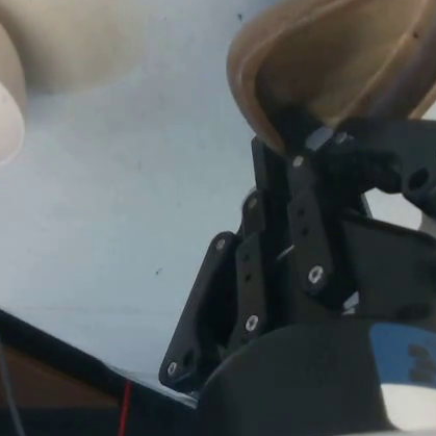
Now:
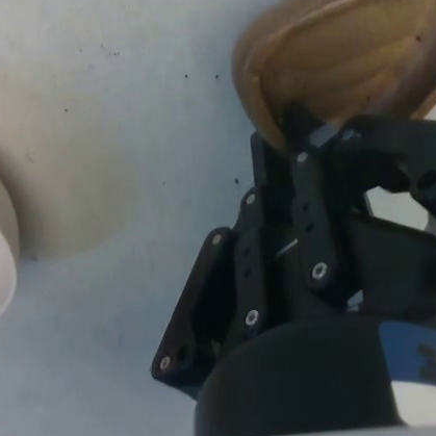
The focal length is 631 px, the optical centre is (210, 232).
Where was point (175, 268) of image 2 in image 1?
[183, 103]
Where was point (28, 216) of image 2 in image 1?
[35, 54]
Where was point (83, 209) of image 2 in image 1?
[87, 47]
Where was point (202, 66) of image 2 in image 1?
out of view
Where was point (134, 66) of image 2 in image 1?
out of view
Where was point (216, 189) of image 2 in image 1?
[218, 27]
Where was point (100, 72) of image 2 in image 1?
out of view
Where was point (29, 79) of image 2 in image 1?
out of view
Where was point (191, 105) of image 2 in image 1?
out of view
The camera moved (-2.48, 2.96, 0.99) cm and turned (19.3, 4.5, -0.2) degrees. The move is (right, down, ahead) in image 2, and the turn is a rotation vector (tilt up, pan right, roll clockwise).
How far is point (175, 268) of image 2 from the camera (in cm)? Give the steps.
Same point in image 1: (183, 103)
Lens distortion: small
Corrected for the turn = (183, 103) rotated by (-19.3, -4.5, 0.2) degrees = (133, 318)
Disparity in y = 318 - 268 = 50 px
Pixels from centre = 318 - 232 = 86 px
Depth = (focal length × move down - pixels from centre × move ahead) / disparity = (631 × 2.96 - 86 × 0.99) / 50 = (1867.76 - 85.14) / 50 = 1782.62 / 50 = 35.7 cm
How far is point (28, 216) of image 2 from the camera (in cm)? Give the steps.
Same point in image 1: (35, 54)
Lens distortion: small
Corrected for the turn = (35, 54) rotated by (-19.3, -4.5, 0.2) degrees = (-12, 269)
Disparity in y = 269 - 216 = 53 px
Pixels from centre = 269 - 232 = 37 px
Depth = (focal length × move down - pixels from centre × move ahead) / disparity = (631 × 2.96 - 37 × 0.99) / 53 = (1867.76 - 36.63) / 53 = 1831.13 / 53 = 34.5 cm
